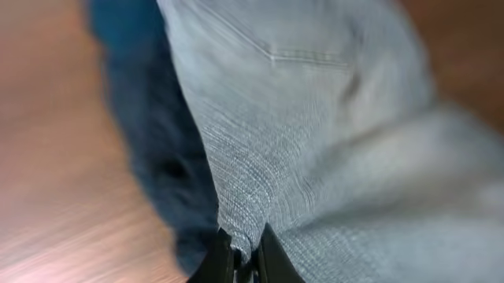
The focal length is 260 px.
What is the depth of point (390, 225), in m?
0.22
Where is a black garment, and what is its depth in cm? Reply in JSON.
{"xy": [150, 109], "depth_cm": 24.6}
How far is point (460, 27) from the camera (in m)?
0.28
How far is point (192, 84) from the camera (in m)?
0.25
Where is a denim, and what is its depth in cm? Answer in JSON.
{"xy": [356, 163], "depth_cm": 23.8}
